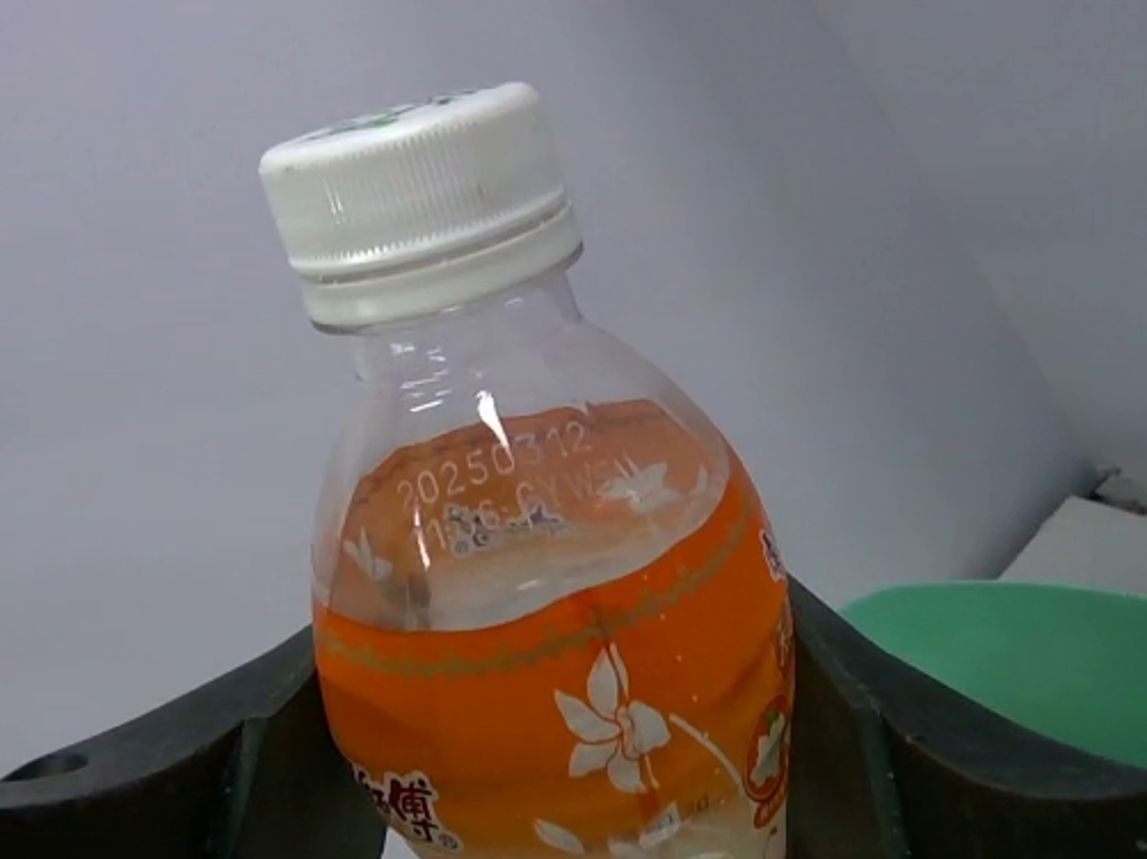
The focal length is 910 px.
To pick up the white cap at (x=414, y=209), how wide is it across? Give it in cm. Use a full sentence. The true width of the white cap at (x=414, y=209) is 2.0 centimeters.
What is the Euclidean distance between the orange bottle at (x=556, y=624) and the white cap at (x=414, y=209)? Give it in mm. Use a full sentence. The distance from the orange bottle at (x=556, y=624) to the white cap at (x=414, y=209) is 44 millimeters.
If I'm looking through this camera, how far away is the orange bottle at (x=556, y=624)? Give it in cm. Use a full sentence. The distance between the lens and the orange bottle at (x=556, y=624) is 9.3 centimeters.
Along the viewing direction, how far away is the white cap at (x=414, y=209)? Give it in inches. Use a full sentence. Looking through the camera, the white cap at (x=414, y=209) is about 3.5 inches away.
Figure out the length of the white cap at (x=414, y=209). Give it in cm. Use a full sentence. Lengthwise, the white cap at (x=414, y=209) comes in at around 3.0 centimeters.
